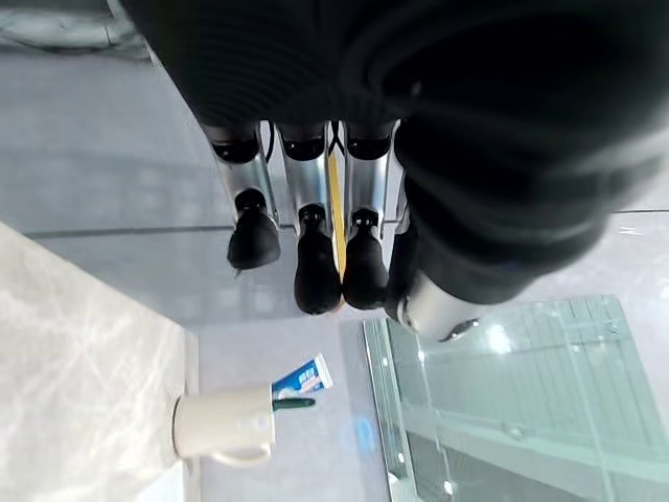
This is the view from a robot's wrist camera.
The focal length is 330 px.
Which is closer: the spot at pixel (324, 228), the spot at pixel (207, 192)?
1. the spot at pixel (207, 192) 2. the spot at pixel (324, 228)
-> 2. the spot at pixel (324, 228)
which one is more distant the spot at pixel (256, 160) or the spot at pixel (331, 144)
1. the spot at pixel (331, 144) 2. the spot at pixel (256, 160)
-> 1. the spot at pixel (331, 144)
how far the spot at pixel (594, 324) from the spot at pixel (207, 192)
1. 20.9 cm 2. 55.9 cm 3. 34.2 cm 4. 91.4 cm
-> 4. 91.4 cm
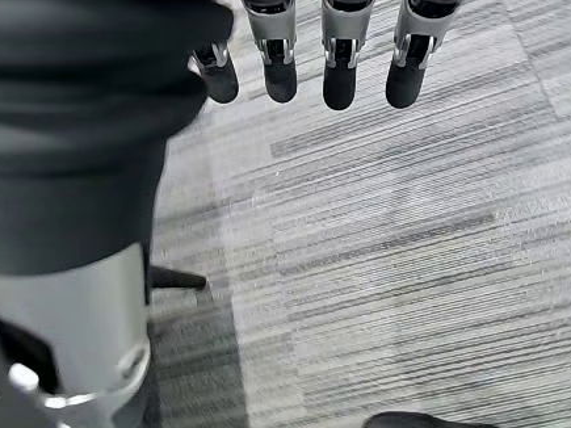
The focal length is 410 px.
Which is closer: the spot at pixel (121, 422), the spot at pixel (414, 268)?
1. the spot at pixel (121, 422) 2. the spot at pixel (414, 268)
-> 1. the spot at pixel (121, 422)
which one is more distant the spot at pixel (538, 54) or the spot at pixel (348, 96)
1. the spot at pixel (348, 96) 2. the spot at pixel (538, 54)
-> 2. the spot at pixel (538, 54)
how far the spot at pixel (538, 54) from the spot at pixel (533, 321)
1. 61.8 cm 2. 23.5 cm 3. 38.1 cm
-> 3. 38.1 cm
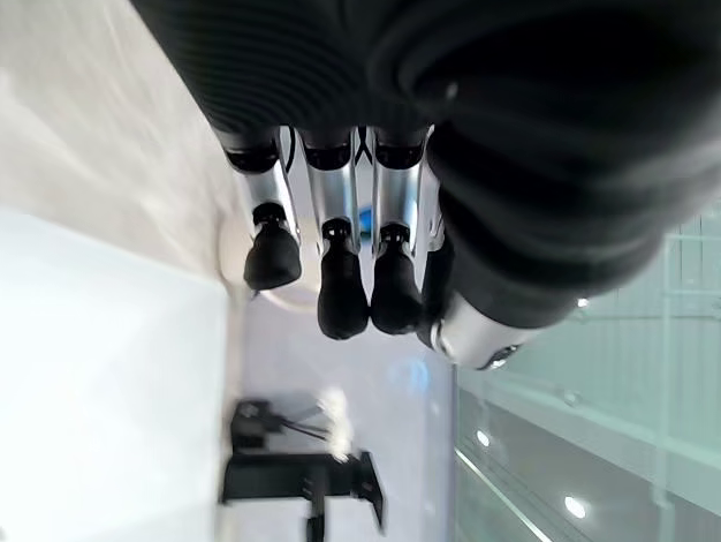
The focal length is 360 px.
Which is closer: the spot at pixel (394, 136), the spot at pixel (111, 103)?
1. the spot at pixel (111, 103) 2. the spot at pixel (394, 136)
-> 2. the spot at pixel (394, 136)
which one is more distant the spot at pixel (139, 359) or the spot at pixel (96, 27)
1. the spot at pixel (96, 27) 2. the spot at pixel (139, 359)
-> 2. the spot at pixel (139, 359)
how far the spot at pixel (96, 27) from the spot at pixel (534, 248)
1. 10.9 cm 2. 23.4 cm 3. 50.0 cm
-> 2. 23.4 cm
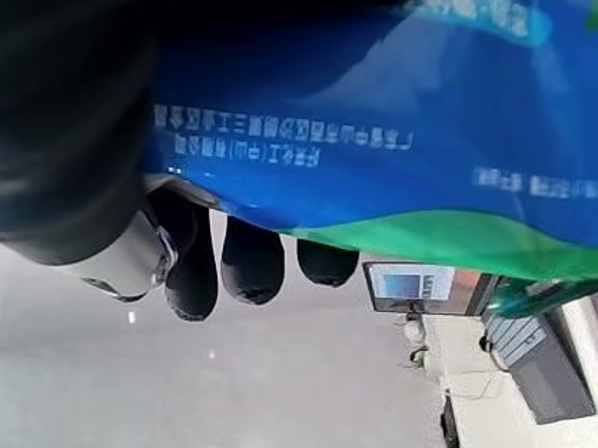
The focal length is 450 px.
Which is closer: the spot at pixel (481, 262), the spot at pixel (148, 53)?
1. the spot at pixel (481, 262) 2. the spot at pixel (148, 53)
-> 2. the spot at pixel (148, 53)
which one is more distant the spot at pixel (149, 156) or the spot at pixel (176, 231)
1. the spot at pixel (149, 156) 2. the spot at pixel (176, 231)
-> 2. the spot at pixel (176, 231)
how far the spot at pixel (149, 156) from the spot at pixel (481, 262)
1. 3.2 cm 2. 7.0 cm
-> 2. 7.0 cm
